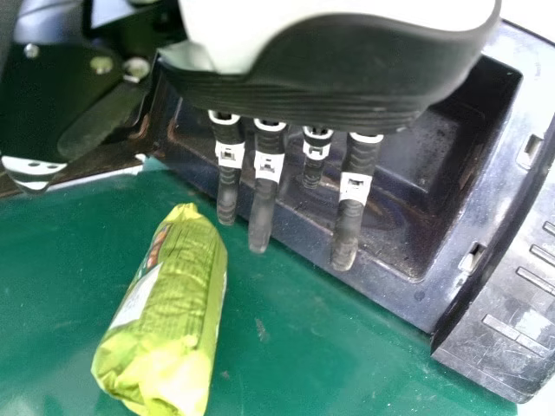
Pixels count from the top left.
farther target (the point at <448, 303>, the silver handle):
not in view
